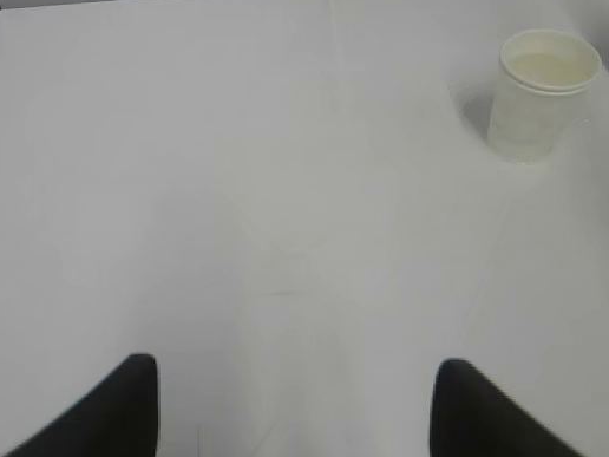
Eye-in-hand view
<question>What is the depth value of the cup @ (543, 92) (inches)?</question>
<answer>around 16.6 in</answer>
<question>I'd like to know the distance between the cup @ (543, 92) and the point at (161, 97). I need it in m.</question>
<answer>around 0.331 m</answer>
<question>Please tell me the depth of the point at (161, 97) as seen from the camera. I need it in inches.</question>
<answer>around 21.5 in</answer>
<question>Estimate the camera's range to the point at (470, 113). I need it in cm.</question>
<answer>around 52.4 cm</answer>
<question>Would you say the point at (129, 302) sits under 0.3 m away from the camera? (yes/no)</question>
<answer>no</answer>
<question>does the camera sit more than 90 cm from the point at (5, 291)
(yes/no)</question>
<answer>no</answer>
